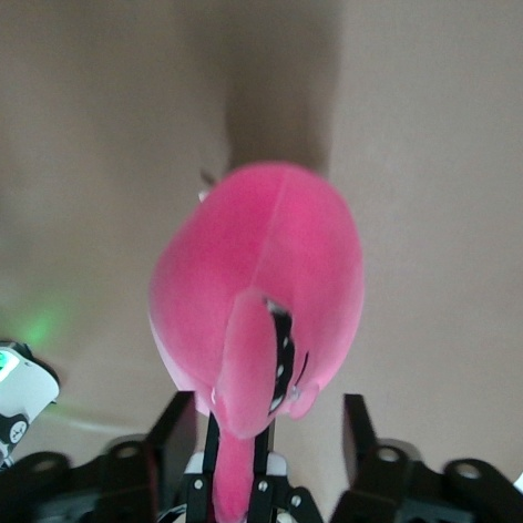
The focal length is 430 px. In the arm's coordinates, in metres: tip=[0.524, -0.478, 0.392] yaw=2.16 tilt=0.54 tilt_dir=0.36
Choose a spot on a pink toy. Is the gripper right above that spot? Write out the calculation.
Pink toy: at (256, 287)
Spot straight below the gripper: (307, 246)
Offset right in the image ≈ -0.026 m
Offset up in the image ≈ -0.006 m
Image right, in the arm's axes = (cos(yaw), sin(yaw)) = (cos(2.16), sin(2.16)) = (-0.556, 0.831)
Image up, in the arm's axes = (-sin(yaw), cos(yaw)) = (-0.831, -0.556)
Move = offset right × image right + offset up × image up = -0.026 × (-0.556, 0.831) + (-0.006) × (-0.831, -0.556) = (0.019, -0.018) m
New position = tip + move = (0.524, -0.478) + (0.019, -0.018) = (0.543, -0.496) m
Distance to move = √(0.019² + (-0.018)²) = 0.026 m
Lined up (within 0.02 m)? 0.026 ≥ 0.02, so no
